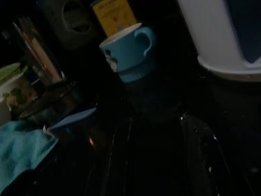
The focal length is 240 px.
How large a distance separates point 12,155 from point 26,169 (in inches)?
1.94

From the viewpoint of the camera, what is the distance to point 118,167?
0.073 meters

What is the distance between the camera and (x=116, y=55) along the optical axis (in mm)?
381

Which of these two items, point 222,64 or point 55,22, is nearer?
point 222,64

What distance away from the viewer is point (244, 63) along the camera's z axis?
22.0 centimetres

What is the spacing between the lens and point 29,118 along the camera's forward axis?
0.422m

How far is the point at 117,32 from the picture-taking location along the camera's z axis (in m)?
0.456

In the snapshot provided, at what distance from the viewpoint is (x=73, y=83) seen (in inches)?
17.77

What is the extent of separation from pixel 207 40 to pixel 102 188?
214 mm

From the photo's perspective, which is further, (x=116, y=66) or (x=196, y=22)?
(x=116, y=66)

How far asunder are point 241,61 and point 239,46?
0.016 m

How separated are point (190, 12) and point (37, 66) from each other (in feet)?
1.138

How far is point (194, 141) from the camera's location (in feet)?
0.280

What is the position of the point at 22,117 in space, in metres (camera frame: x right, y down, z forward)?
(-0.194, 0.035, 0.429)

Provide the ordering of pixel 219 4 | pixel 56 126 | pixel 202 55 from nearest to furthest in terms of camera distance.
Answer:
1. pixel 219 4
2. pixel 202 55
3. pixel 56 126

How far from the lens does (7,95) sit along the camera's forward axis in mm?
585

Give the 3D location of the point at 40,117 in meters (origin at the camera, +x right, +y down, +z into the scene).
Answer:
(-0.158, 0.035, 0.419)

